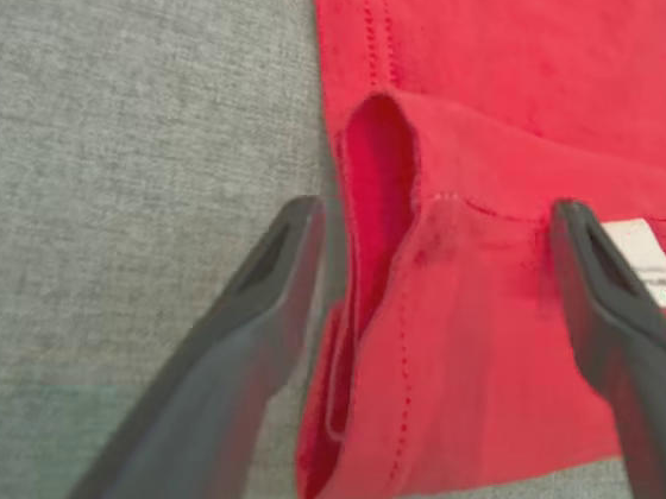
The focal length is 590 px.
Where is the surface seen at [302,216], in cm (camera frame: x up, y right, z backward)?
(0.6, -0.5, -10.1)

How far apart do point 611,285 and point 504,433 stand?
0.073 meters

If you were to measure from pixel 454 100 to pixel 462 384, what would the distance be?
7.1 centimetres

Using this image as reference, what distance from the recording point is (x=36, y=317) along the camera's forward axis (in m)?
0.115

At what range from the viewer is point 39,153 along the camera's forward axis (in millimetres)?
118

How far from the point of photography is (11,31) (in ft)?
0.389

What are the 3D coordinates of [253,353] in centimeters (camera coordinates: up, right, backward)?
(-1.4, -1.0, -8.1)

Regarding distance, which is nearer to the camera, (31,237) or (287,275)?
(287,275)

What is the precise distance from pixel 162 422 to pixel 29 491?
5.9cm

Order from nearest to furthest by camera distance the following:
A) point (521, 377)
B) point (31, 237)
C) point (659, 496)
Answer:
point (659, 496) → point (31, 237) → point (521, 377)

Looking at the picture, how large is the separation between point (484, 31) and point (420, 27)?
22mm

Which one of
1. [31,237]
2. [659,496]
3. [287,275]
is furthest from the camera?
[31,237]

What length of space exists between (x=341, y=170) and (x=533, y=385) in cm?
7.1

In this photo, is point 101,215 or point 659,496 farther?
point 101,215

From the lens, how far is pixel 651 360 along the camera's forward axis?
0.070 meters

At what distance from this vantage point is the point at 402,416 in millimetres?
126

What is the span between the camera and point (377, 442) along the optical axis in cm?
12.4

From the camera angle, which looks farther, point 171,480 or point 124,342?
point 124,342

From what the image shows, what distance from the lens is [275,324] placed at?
0.085 m

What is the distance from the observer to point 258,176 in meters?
0.131

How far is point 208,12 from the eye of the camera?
132 mm

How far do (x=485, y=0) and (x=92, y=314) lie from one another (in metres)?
0.129

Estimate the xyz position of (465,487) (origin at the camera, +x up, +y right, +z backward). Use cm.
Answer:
(-5.6, 3.2, -14.0)
